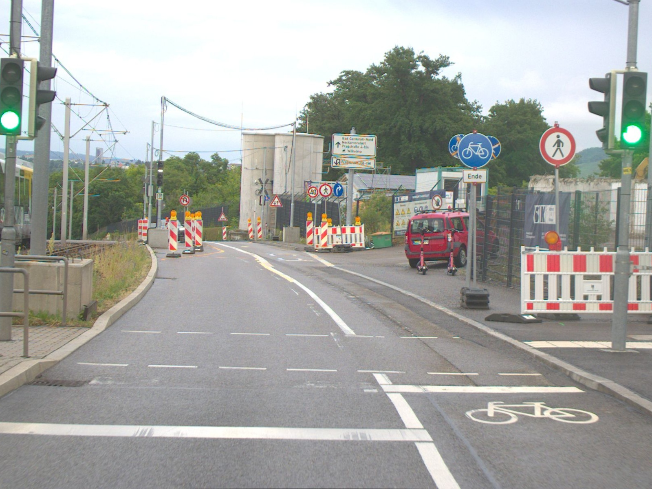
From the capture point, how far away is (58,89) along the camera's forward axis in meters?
19.3

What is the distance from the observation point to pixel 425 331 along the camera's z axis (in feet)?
62.7

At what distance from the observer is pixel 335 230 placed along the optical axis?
58752mm

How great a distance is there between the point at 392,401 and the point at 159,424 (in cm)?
230

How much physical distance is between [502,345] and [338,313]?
540cm

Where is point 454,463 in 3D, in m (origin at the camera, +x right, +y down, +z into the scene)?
(0.81, 1.37, 8.82)

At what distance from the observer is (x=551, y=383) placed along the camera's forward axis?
13.3m

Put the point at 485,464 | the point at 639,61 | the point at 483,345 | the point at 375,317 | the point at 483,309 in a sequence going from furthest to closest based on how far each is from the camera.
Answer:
the point at 483,309 > the point at 375,317 > the point at 483,345 > the point at 639,61 > the point at 485,464

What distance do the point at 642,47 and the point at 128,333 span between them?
7150 millimetres

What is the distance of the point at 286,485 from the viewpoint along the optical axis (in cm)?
803

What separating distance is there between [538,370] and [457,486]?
6.64 metres

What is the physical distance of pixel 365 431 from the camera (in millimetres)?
10032

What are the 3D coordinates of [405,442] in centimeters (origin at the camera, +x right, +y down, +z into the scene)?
(55, 136, 965)

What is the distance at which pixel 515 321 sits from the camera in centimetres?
2028

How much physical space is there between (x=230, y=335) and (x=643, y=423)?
7.88 metres

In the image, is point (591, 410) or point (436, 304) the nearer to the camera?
point (591, 410)

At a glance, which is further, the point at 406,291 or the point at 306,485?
the point at 406,291

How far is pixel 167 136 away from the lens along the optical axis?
77875 mm

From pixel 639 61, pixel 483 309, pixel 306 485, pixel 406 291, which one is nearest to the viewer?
pixel 306 485

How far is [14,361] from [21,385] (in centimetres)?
152

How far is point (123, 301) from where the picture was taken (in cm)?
2258

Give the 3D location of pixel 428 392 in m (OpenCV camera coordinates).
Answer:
(0.92, 1.31, 12.48)

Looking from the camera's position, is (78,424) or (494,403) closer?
(78,424)
